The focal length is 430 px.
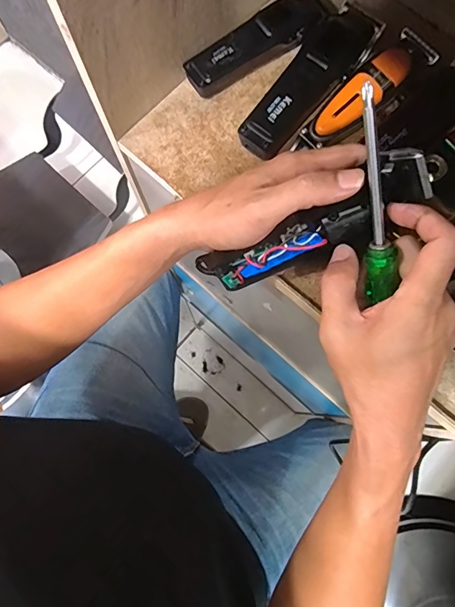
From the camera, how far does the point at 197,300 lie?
121.8 centimetres

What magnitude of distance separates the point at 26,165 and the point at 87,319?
97.3cm

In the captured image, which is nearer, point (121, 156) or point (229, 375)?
point (121, 156)

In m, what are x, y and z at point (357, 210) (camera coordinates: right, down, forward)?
(0.090, -0.065, 0.298)

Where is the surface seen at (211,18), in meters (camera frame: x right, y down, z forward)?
(-0.014, -0.248, 0.373)

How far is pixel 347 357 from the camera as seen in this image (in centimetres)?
28.4

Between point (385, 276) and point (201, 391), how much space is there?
3.147 feet

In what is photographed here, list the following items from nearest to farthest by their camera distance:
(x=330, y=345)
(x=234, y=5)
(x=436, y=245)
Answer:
(x=436, y=245), (x=330, y=345), (x=234, y=5)

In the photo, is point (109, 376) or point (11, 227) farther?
point (11, 227)

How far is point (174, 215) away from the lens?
1.059ft

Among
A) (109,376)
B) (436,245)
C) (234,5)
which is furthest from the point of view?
(109,376)

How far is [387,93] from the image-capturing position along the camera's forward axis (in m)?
0.367

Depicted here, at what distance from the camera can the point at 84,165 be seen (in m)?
1.360

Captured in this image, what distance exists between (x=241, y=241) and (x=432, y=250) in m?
0.123

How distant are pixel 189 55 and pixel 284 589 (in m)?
0.459

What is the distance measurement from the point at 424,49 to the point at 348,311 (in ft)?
0.873

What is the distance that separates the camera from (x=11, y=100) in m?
1.405

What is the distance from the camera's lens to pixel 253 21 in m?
0.381

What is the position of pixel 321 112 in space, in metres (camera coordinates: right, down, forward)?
(0.080, -0.162, 0.364)

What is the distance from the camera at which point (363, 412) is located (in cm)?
28.9

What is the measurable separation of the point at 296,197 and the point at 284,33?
0.197 m

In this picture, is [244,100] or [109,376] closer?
[244,100]

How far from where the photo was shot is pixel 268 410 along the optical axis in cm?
119.1
